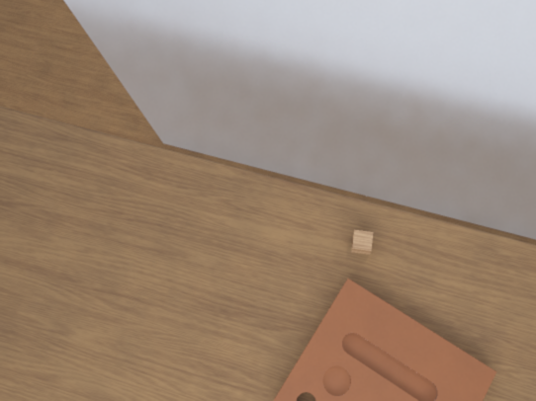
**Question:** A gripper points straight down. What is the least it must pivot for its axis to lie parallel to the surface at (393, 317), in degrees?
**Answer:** About 90°

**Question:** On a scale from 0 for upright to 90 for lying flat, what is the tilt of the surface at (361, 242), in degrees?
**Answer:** About 90°

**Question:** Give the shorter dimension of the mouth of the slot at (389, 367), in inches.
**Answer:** About 1 inch

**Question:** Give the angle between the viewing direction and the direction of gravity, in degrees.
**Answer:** About 17°

